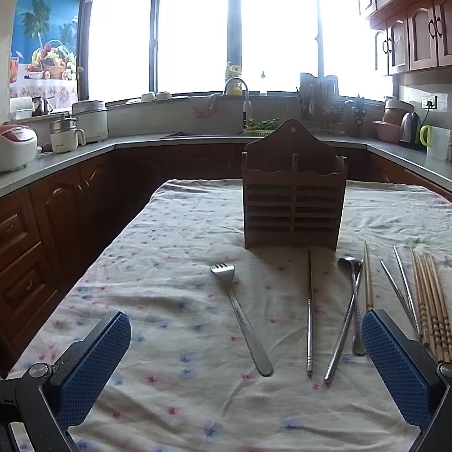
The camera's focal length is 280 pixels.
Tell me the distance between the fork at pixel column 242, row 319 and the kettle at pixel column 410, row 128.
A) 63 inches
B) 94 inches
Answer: A) 63 inches
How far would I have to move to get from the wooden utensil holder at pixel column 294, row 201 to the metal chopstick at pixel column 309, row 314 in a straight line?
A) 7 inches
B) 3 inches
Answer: A) 7 inches
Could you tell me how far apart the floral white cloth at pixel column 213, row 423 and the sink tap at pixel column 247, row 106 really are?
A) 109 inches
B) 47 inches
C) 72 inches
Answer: C) 72 inches
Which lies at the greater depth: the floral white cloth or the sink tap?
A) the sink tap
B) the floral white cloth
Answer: A) the sink tap
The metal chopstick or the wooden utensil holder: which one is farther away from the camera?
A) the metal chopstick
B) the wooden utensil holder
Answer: B) the wooden utensil holder
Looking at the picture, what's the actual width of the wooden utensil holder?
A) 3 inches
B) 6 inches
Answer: B) 6 inches
